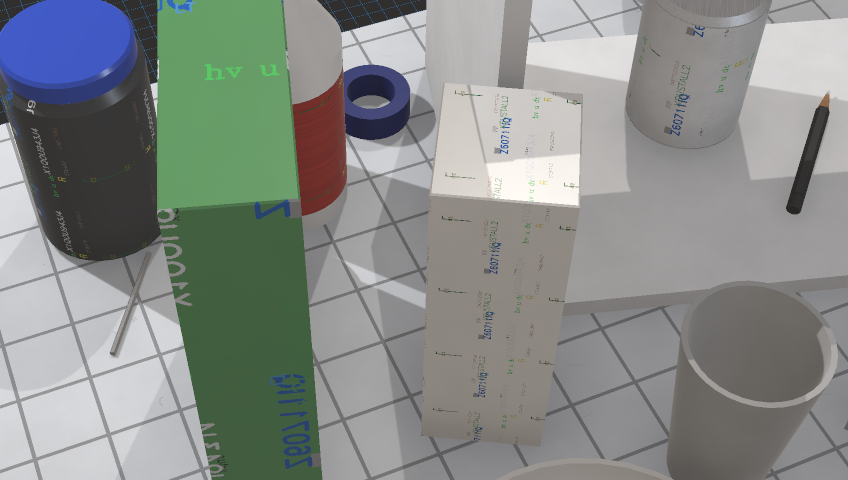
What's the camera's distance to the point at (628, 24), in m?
0.953
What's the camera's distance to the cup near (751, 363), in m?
0.696
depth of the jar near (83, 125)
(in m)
0.712
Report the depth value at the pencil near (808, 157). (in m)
0.843
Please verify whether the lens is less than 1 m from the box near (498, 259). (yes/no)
Yes
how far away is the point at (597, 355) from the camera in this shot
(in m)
0.769
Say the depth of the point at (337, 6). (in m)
2.303
